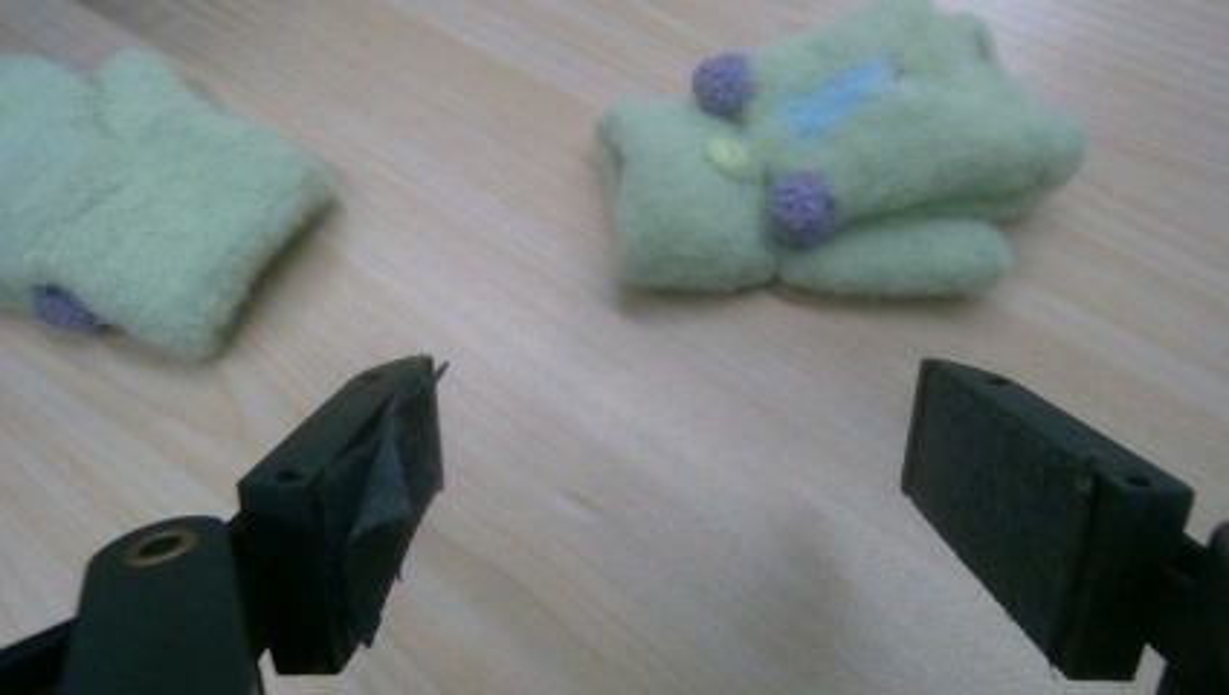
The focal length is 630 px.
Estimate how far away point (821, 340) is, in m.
0.145
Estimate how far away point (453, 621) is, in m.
0.121
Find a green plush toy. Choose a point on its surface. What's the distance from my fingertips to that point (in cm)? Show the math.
Where the fingertips would meet: pixel (662, 395), depth ≈ 11.2 cm
Green plush toy: pixel (859, 143), depth ≈ 13.9 cm
Forward = object depth - fingertip depth = 13.9 - 11.2 = 2.7 cm
Right of the fingertips ≈ 4.6 cm
Down from the fingertips ≈ -5.4 cm
Total distance = √(forward² + right² + down²) = √(2.7² + 4.6² + (-5.4)²) = 7.6 cm
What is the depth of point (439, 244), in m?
0.163
